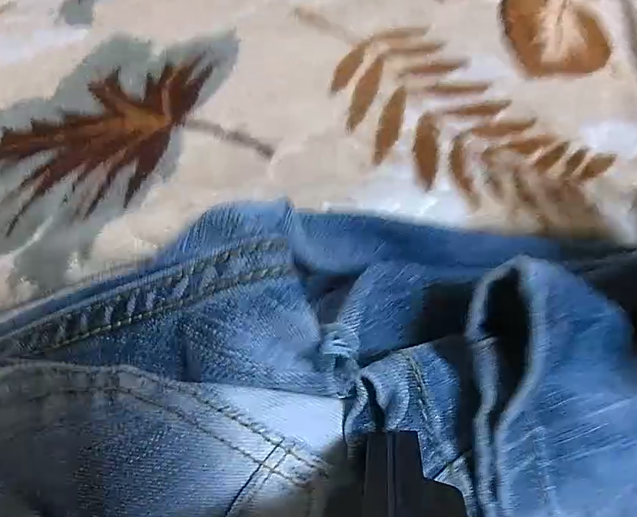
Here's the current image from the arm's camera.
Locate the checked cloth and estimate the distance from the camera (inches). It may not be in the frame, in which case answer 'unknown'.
unknown
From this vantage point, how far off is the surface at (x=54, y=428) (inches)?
3.6in.
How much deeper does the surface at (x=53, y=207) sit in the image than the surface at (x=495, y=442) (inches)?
1.6in.
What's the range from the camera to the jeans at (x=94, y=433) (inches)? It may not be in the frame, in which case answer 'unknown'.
3.7in.
